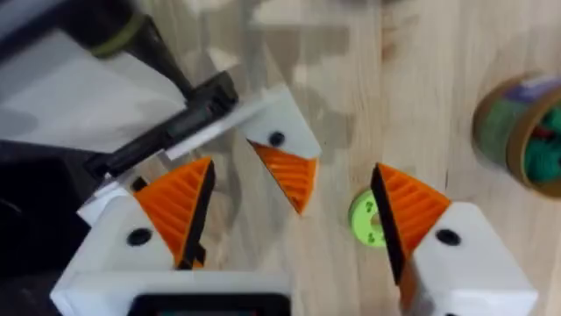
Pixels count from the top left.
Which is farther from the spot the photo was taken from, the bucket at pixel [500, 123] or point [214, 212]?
point [214, 212]
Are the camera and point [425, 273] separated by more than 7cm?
Yes.
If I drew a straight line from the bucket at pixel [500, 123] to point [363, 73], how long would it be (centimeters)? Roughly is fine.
17
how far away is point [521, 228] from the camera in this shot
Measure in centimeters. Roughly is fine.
49
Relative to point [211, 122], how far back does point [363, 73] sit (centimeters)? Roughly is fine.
19
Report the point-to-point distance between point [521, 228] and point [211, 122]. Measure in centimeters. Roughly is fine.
52
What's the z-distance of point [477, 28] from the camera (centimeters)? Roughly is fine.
38
